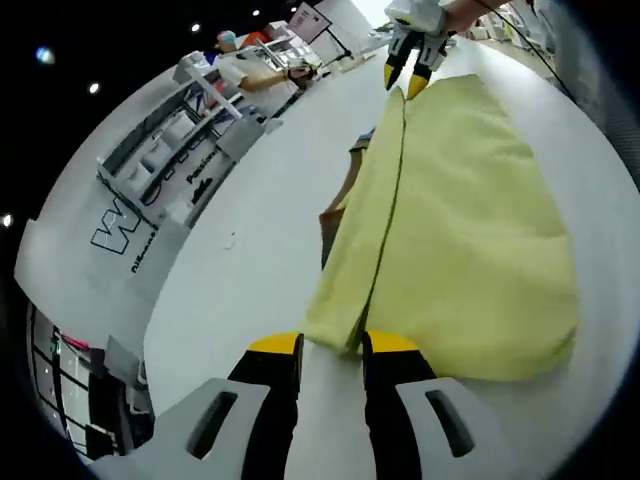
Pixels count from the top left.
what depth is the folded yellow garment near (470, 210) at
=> 123 mm
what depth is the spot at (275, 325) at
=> 184 mm
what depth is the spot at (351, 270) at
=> 156 mm
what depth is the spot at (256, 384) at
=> 62 mm
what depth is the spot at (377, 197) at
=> 183 mm
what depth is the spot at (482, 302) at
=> 84 mm
